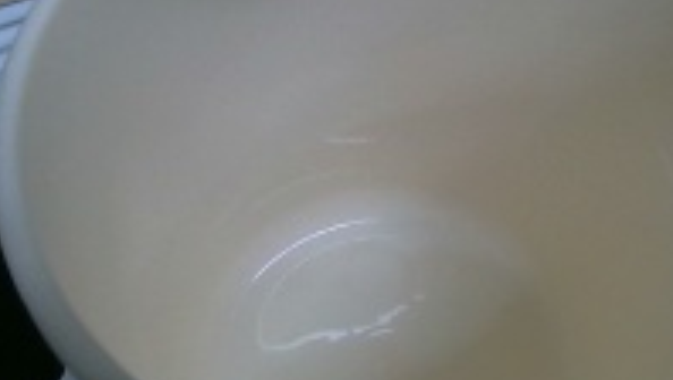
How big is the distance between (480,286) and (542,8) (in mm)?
52

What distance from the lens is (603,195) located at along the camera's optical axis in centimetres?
11.0

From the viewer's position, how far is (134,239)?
0.315 ft

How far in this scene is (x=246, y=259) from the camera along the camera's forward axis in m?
0.130

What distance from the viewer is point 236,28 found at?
0.100 m

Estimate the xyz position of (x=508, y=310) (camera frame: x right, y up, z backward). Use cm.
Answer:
(2.9, -2.0, -12.8)

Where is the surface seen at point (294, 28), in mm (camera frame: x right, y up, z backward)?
(-6, 24, -106)

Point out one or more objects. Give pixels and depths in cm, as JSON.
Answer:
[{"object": "cream bowl", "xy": [443, 184], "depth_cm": 13.7}]

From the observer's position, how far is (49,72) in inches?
2.96

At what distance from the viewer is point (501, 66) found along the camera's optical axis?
11.4 cm

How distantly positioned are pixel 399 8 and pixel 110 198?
5.0 cm

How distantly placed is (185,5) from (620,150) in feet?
0.207

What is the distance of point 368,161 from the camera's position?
0.135 meters

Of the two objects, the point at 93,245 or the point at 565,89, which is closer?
the point at 93,245

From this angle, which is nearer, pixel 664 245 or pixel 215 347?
pixel 664 245

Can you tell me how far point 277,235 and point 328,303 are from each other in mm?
15

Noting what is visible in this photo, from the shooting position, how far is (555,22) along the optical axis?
103 mm
